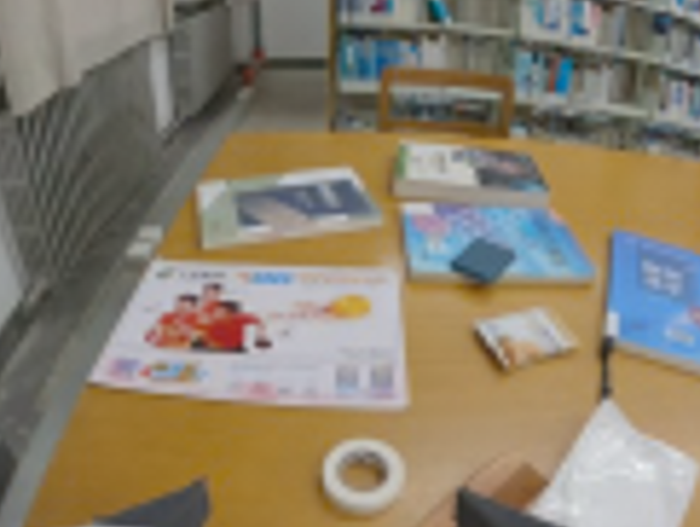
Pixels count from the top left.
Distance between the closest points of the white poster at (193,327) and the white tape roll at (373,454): 5.7 cm
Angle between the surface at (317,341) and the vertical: 89°
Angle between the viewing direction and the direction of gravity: 55°
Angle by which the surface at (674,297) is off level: 0°
